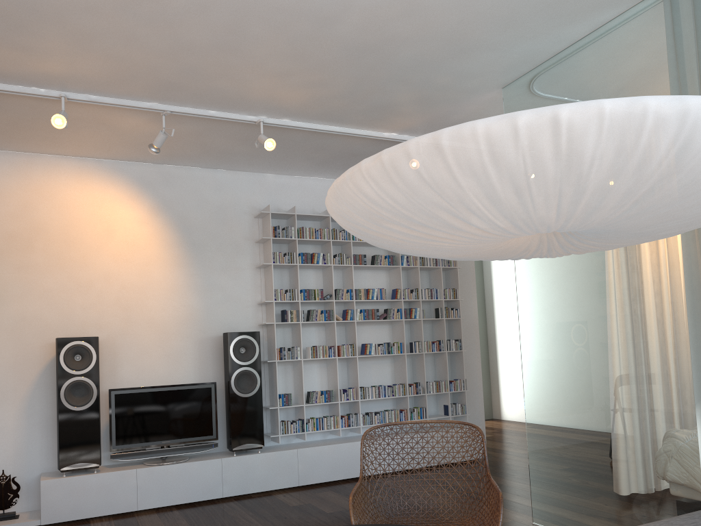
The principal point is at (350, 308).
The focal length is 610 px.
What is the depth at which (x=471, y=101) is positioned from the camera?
13.6 feet

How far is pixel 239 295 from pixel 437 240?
367 cm

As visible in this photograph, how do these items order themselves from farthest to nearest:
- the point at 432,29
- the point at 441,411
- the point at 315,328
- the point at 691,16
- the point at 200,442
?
the point at 441,411 > the point at 315,328 > the point at 200,442 > the point at 432,29 > the point at 691,16

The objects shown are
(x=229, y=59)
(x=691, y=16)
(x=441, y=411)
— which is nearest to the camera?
(x=691, y=16)

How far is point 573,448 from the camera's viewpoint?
3458mm

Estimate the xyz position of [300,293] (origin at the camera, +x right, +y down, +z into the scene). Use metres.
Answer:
(-0.45, -0.13, 5.41)

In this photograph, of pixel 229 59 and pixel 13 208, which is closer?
pixel 229 59

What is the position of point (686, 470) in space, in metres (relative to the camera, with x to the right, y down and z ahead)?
(1.57, 0.76, 2.84)

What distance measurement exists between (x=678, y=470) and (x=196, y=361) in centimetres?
366

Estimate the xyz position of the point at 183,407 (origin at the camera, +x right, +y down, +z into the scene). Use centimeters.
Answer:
(-135, 79, 487)

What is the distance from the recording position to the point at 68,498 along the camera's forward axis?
432cm

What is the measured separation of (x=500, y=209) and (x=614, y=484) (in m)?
2.23

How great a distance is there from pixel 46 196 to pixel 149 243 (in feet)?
2.76

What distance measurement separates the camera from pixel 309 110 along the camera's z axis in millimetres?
4169

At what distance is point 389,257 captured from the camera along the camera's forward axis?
5819 mm

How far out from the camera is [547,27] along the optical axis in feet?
10.6

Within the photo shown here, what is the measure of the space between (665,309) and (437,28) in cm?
184

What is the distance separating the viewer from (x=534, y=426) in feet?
12.3

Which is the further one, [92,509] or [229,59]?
[92,509]

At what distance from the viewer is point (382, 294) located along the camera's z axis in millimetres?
5740

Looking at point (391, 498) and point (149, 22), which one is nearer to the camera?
point (149, 22)

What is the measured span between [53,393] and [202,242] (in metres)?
1.69

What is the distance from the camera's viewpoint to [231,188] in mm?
5401
